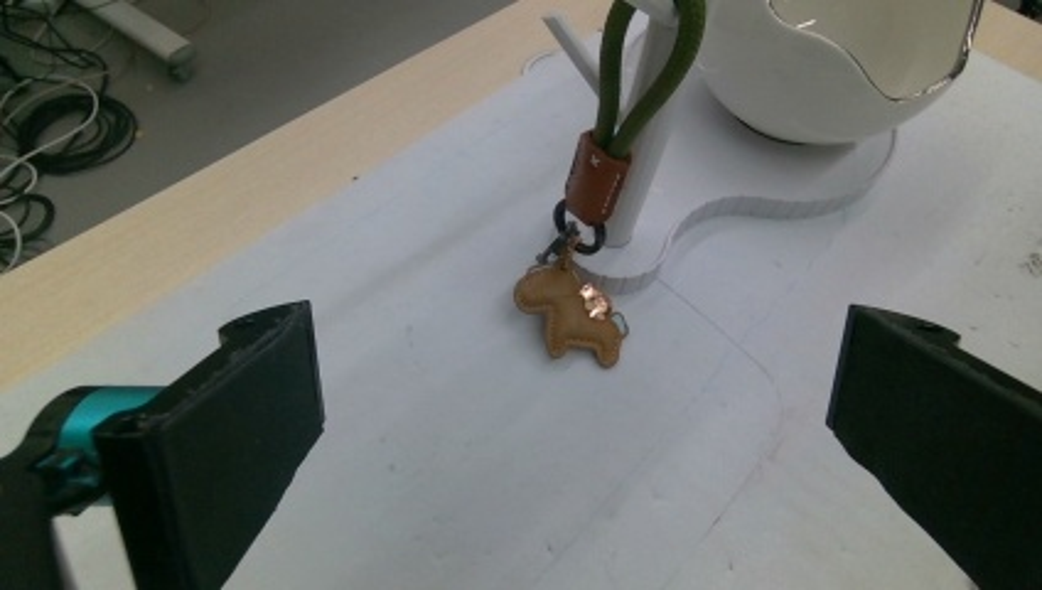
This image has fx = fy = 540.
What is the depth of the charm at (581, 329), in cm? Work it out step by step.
Real span ≈ 5.5 cm
Opposite edges: (539, 266), (606, 366)
Span in the image = √((606 − 539)² + (366 − 266)²) = 120 px
Distance from the camera = focal length × real span / span in the image = 540 × 5.5 / 120 = 24.8 cm
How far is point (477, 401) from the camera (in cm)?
23.4
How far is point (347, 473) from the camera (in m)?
0.217
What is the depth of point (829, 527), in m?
0.216
